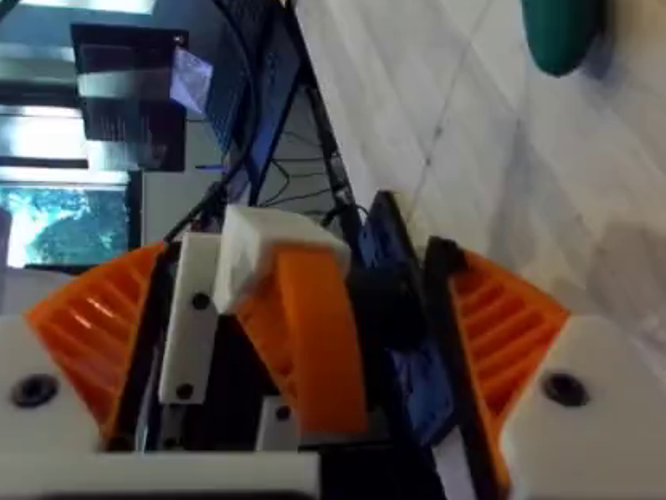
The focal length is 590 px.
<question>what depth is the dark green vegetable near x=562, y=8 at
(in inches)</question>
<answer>About 10.3 inches</answer>
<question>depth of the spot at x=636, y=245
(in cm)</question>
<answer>About 25.8 centimetres</answer>
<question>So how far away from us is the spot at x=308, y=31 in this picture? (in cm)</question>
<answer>About 75.8 centimetres</answer>
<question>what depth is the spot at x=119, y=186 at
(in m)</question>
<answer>About 3.116 metres</answer>
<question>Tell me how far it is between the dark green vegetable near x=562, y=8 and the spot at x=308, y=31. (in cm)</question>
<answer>About 54.5 centimetres</answer>
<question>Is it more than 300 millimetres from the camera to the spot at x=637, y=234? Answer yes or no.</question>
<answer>No</answer>
